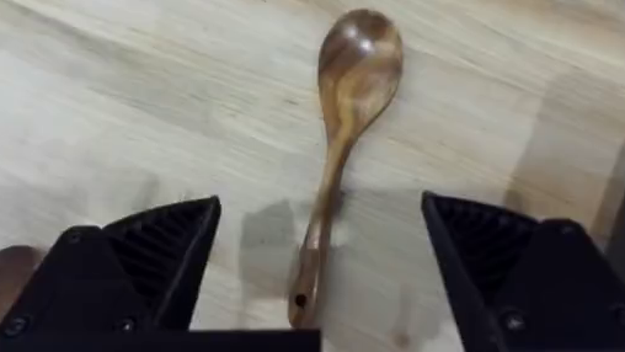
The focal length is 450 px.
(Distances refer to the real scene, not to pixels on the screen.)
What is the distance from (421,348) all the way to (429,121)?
7.01 inches

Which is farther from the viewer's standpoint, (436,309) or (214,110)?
(214,110)

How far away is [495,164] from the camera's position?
36.0 cm

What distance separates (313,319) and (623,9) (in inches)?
14.17

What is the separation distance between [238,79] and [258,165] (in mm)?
77

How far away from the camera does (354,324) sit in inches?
13.77

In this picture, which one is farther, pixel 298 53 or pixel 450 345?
pixel 298 53

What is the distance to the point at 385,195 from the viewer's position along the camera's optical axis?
1.186 ft

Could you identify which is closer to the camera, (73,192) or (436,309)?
(436,309)

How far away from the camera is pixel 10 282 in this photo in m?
0.36

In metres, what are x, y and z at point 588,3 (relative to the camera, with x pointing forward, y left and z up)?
(0.372, -0.232, 0.145)

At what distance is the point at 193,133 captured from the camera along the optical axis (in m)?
0.38

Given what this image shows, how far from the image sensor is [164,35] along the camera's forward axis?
392 mm

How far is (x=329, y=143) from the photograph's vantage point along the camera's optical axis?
0.36m

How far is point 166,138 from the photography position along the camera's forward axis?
1.243ft

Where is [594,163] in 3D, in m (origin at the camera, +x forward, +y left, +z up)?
(0.355, -0.224, 0.010)

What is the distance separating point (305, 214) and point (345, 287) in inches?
2.54

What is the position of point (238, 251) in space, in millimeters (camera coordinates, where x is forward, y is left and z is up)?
(362, 60, -60)

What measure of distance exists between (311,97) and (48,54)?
0.24 m

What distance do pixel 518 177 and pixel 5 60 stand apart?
0.45 m

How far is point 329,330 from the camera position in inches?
13.79
